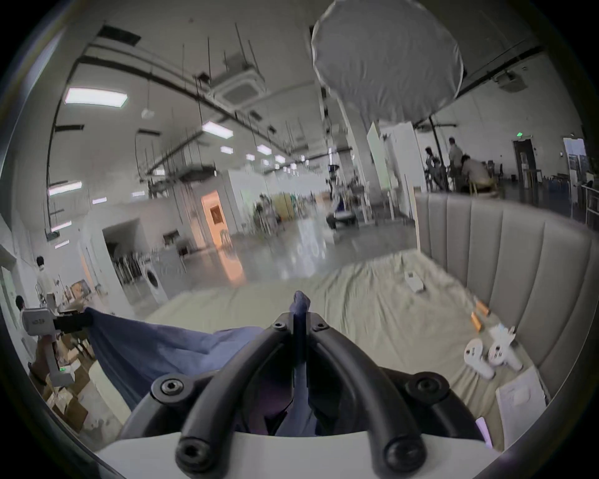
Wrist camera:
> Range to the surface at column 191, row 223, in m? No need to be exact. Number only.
6.87
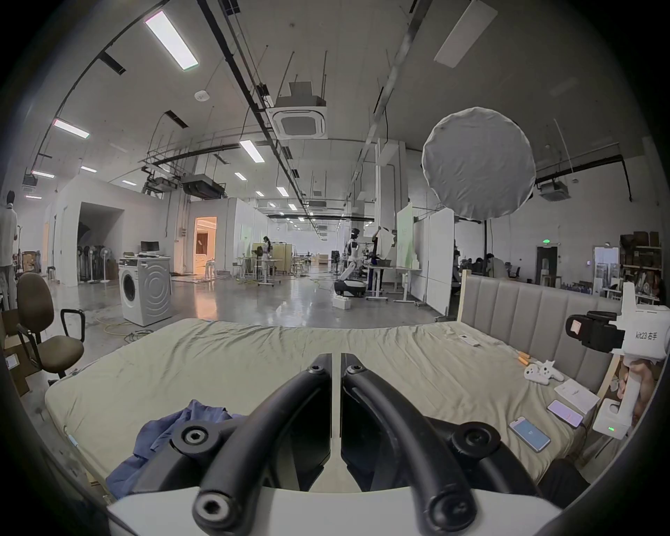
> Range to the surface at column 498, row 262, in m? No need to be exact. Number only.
3.03
